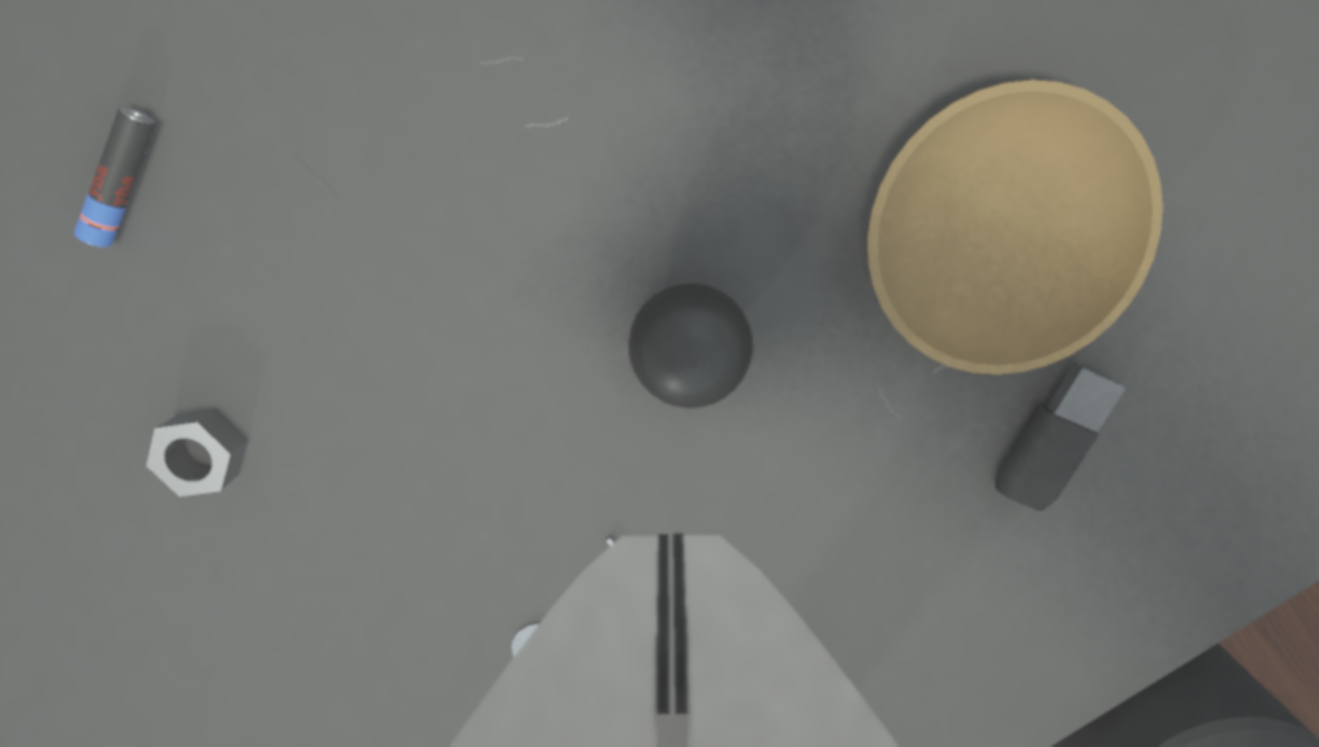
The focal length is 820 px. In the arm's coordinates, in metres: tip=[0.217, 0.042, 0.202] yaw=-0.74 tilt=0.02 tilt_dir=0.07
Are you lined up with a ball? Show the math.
Ball: at (691, 346)
Spot straight below the gripper: (665, 376)
Offset right in the image ≈ 0.008 m
Offset up in the image ≈ 0.010 m
Image right, in the arm's axes = (cos(yaw), sin(yaw)) = (cos(-0.74), sin(-0.74)) = (0.738, -0.674)
Image up, in the arm's axes = (-sin(yaw), cos(yaw)) = (0.674, 0.738)
Move = offset right × image right + offset up × image up = 0.008 × (0.738, -0.674) + 0.010 × (0.674, 0.738) = (0.013, 0.002) m
Target = tip + move = (0.217, 0.042) + (0.013, 0.002) = (0.230, 0.044) m
Length of the move = √(0.013² + 0.002²) = 0.013 m
Lined up (within 0.02 m)? 0.013 < 0.02, so yes
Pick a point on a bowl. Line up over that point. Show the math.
Bowl: at (1014, 227)
Spot straight below the gripper: (665, 376)
Offset right in the image ≈ 0.114 m
Offset up in the image ≈ 0.037 m
Image right, in the arm's axes = (cos(yaw), sin(yaw)) = (cos(-0.74), sin(-0.74)) = (0.738, -0.674)
Image up, in the arm's axes = (-sin(yaw), cos(yaw)) = (0.674, 0.738)
Move = offset right × image right + offset up × image up = 0.114 × (0.738, -0.674) + 0.037 × (0.674, 0.738) = (0.109, -0.050) m
Target = tip + move = (0.217, 0.042) + (0.109, -0.050) = (0.326, -0.008) m
Length of the move = √(0.109² + (-0.050)²) = 0.120 m
Lined up before moving (within 0.02 m)? 0.120 ≥ 0.02, so no
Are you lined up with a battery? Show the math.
Battery: at (115, 176)
Spot straight below the gripper: (665, 376)
Offset right in the image ≈ -0.170 m
Offset up in the image ≈ 0.059 m
Image right, in the arm's axes = (cos(yaw), sin(yaw)) = (cos(-0.74), sin(-0.74)) = (0.738, -0.674)
Image up, in the arm's axes = (-sin(yaw), cos(yaw)) = (0.674, 0.738)
Move = offset right × image right + offset up × image up = -0.170 × (0.738, -0.674) + 0.059 × (0.674, 0.738) = (-0.086, 0.158) m
Target = tip + move = (0.217, 0.042) + (-0.086, 0.158) = (0.131, 0.200) m
Length of the move = √((-0.086)² + 0.158²) = 0.180 m
Lined up (within 0.02 m)? 0.180 ≥ 0.02, so no
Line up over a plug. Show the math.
Plug: at (1056, 439)
Spot straight below the gripper: (665, 376)
Offset right in the image ≈ 0.133 m
Offset up in the image ≈ -0.033 m
Image right, in the arm's axes = (cos(yaw), sin(yaw)) = (cos(-0.74), sin(-0.74)) = (0.738, -0.674)
Image up, in the arm's axes = (-sin(yaw), cos(yaw)) = (0.674, 0.738)
Move = offset right × image right + offset up × image up = 0.133 × (0.738, -0.674) + (-0.033) × (0.674, 0.738) = (0.076, -0.114) m
Target = tip + move = (0.217, 0.042) + (0.076, -0.114) = (0.293, -0.072) m
Length of the move = √(0.076² + (-0.114)²) = 0.137 m
Lined up before moving (within 0.02 m)? 0.137 ≥ 0.02, so no
